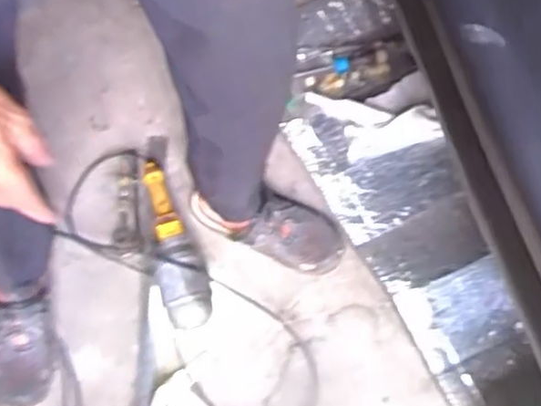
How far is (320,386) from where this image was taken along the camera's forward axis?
3.442ft

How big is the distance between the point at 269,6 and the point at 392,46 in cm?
68.9

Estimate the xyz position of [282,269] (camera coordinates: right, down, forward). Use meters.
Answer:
(0.019, 0.112, 1.131)

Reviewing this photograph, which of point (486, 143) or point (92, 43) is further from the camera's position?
point (92, 43)

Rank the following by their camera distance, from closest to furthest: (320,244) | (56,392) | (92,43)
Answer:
(56,392)
(320,244)
(92,43)

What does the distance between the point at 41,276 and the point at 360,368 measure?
523mm

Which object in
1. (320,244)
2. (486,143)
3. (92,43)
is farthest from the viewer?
(92,43)

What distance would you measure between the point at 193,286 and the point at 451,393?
0.431 metres

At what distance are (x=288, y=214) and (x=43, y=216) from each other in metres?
0.612

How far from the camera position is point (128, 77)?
1.258 m

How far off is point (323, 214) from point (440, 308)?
0.241 meters

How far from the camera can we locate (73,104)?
1244mm

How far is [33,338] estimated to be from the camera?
3.292 ft

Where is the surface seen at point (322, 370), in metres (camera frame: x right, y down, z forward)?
(0.080, 0.261, 1.056)

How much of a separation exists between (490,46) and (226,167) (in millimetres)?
508

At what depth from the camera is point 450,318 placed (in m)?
1.095

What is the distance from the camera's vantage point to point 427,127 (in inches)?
47.36

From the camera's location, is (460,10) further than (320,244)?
No

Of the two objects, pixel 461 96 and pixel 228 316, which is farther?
pixel 228 316

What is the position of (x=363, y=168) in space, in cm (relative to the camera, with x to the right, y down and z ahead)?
(16.2, -6.1, 119.3)

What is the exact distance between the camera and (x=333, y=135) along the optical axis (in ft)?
3.980

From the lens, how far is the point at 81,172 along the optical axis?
117.1 cm

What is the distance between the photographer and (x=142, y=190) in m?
1.158
